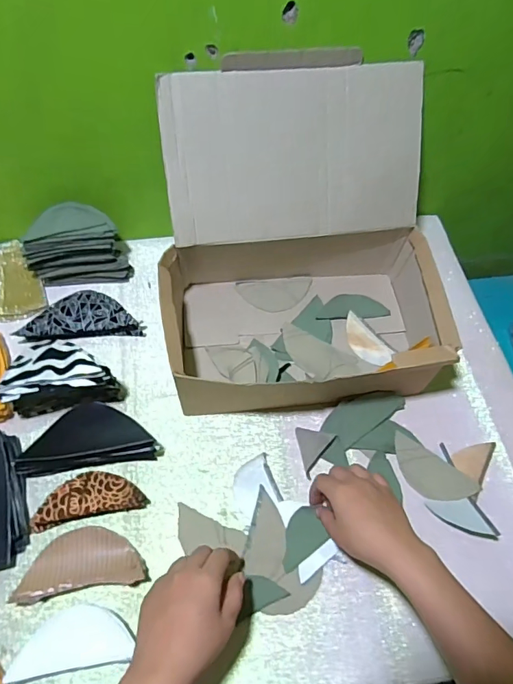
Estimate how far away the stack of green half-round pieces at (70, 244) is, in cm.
62.9
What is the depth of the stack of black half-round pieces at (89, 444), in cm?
52.2
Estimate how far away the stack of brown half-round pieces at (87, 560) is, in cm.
46.4
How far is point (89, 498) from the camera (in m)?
0.489
